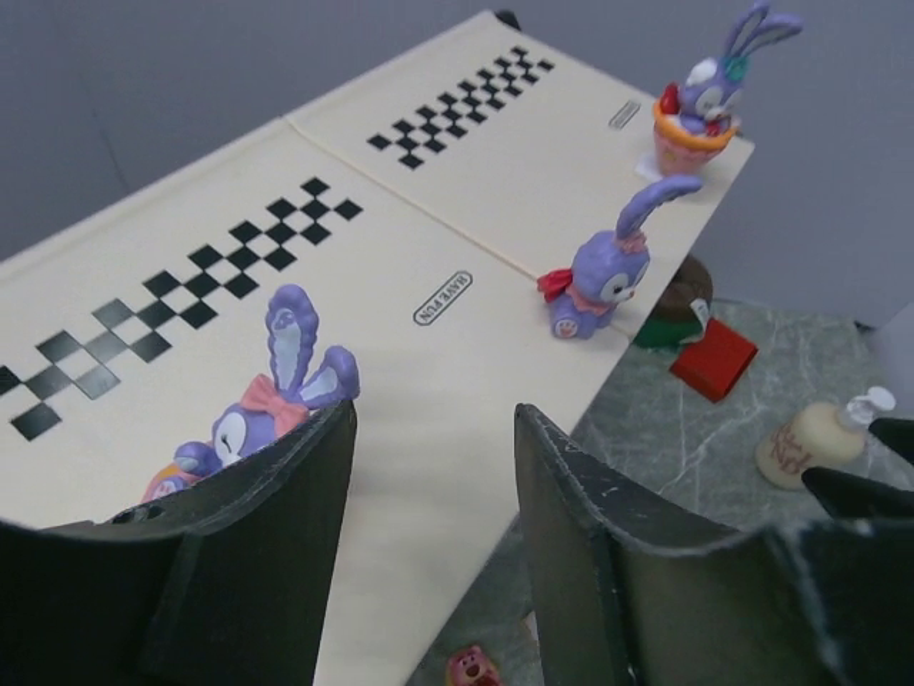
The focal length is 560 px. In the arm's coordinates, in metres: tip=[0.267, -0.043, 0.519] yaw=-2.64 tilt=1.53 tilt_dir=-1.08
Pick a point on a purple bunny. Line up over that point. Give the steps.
Purple bunny: pixel (581, 293)
Where the gripper would land: (401, 517)
Offset right in the picture: about 0.069 m
Offset up in the picture: about 0.093 m
Picture right, in the arm's axes = (cos(yaw), sin(yaw)) = (cos(-2.64), sin(-2.64)) = (-0.877, -0.481)
Picture up, in the arm's axes = (-sin(yaw), cos(yaw)) = (0.481, -0.877)
Move = offset right * picture right + offset up * picture up = 0.069 * (-0.877, -0.481) + 0.093 * (0.481, -0.877) = (-0.016, -0.115) m
Goal = tip + move = (0.267, -0.043) + (-0.016, -0.115) = (0.251, -0.158) m
Distance to move = sqrt((-0.016)^2 + (-0.115)^2) = 0.116 m
Already lined up (within 0.02 m)? 0.116 >= 0.02, so no
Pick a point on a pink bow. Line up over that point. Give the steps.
Pink bow: pixel (262, 396)
Where the gripper would land: (401, 517)
Offset right in the picture: about -0.050 m
Offset up in the picture: about 0.015 m
Picture right, in the arm's axes = (cos(yaw), sin(yaw)) = (cos(-2.64), sin(-2.64)) = (-0.877, -0.481)
Picture up, in the arm's axes = (-sin(yaw), cos(yaw)) = (0.481, -0.877)
Move = offset right * picture right + offset up * picture up = -0.050 * (-0.877, -0.481) + 0.015 * (0.481, -0.877) = (0.051, 0.011) m
Goal = tip + move = (0.267, -0.043) + (0.051, 0.011) = (0.318, -0.032) m
Distance to move = sqrt(0.051^2 + 0.011^2) = 0.052 m
Already lined up (within 0.02 m)? 0.052 >= 0.02, so no
